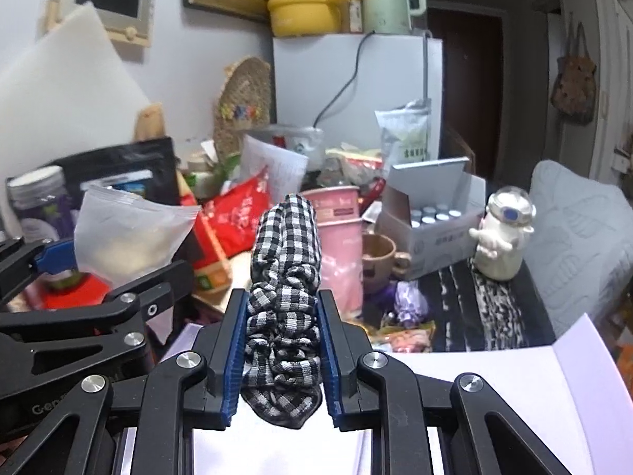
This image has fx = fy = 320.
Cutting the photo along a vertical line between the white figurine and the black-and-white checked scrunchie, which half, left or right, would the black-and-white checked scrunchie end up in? left
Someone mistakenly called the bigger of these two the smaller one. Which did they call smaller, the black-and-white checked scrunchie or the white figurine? the white figurine
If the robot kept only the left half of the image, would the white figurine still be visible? no
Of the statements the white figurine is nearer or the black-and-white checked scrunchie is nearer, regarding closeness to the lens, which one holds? the black-and-white checked scrunchie is nearer
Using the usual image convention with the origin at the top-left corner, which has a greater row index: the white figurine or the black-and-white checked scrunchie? the black-and-white checked scrunchie
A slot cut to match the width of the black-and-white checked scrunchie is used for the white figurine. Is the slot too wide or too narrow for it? too narrow
